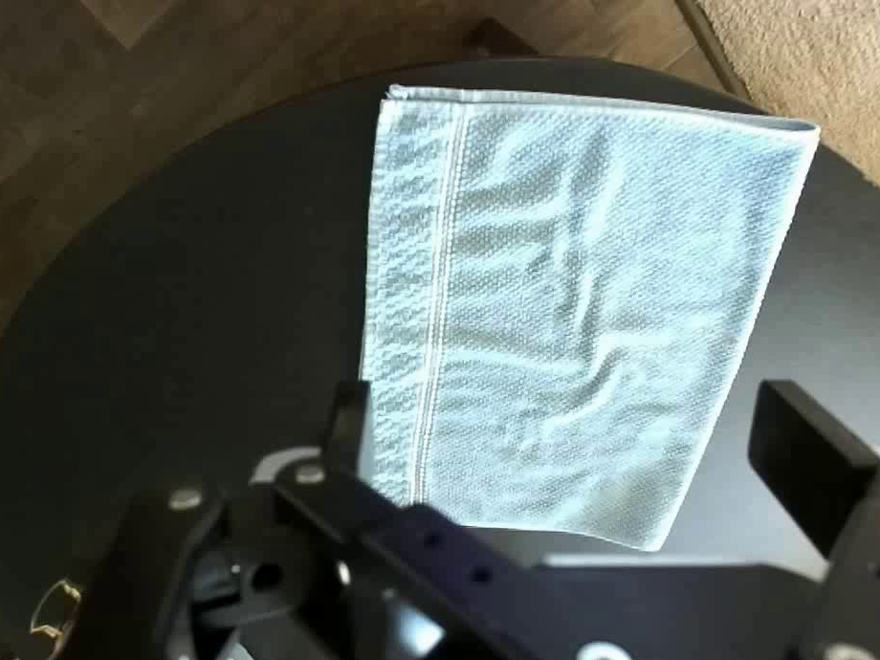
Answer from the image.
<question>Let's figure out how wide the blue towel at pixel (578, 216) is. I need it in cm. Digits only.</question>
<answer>33</answer>
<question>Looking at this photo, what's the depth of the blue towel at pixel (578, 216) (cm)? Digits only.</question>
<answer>54</answer>
